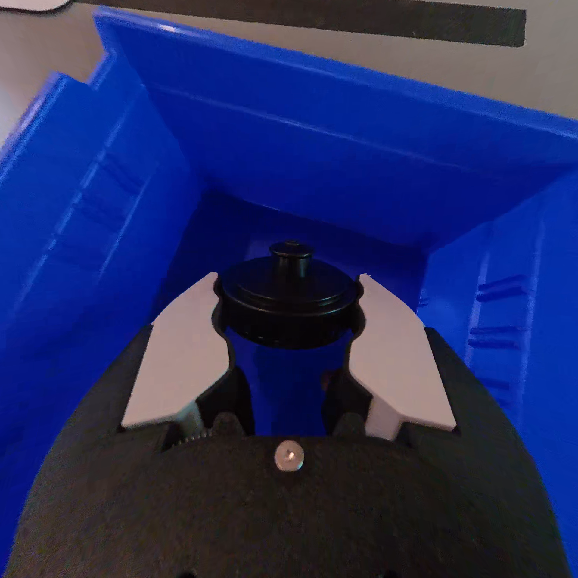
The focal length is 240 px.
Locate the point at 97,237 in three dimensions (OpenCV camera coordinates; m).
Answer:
(-0.098, -0.027, 0.125)

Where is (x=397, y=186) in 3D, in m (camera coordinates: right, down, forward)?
(0.060, -0.056, 0.133)

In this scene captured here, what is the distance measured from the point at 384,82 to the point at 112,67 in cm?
11.9

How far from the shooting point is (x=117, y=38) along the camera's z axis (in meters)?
0.105

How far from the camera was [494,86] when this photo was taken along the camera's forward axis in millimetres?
214

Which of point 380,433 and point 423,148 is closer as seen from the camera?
point 380,433

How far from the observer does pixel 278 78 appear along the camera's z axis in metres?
0.099

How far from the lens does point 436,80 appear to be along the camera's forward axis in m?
0.216

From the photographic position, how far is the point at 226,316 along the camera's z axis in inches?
4.39

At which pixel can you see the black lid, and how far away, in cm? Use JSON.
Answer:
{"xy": [289, 300], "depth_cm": 9.9}

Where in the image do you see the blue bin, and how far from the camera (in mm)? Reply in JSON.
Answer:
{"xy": [312, 141], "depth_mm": 123}

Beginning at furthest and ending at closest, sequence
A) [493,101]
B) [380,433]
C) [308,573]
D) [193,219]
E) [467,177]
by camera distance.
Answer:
[193,219]
[467,177]
[493,101]
[380,433]
[308,573]

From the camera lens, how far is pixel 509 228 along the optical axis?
0.120 metres

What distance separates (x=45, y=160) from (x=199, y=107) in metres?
0.072

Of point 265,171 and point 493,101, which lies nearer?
point 493,101

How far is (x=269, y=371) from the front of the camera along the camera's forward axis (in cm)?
16.8

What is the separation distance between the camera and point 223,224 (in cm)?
19.1

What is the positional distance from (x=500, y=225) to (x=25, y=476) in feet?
0.888

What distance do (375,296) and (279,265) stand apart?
4.5 centimetres
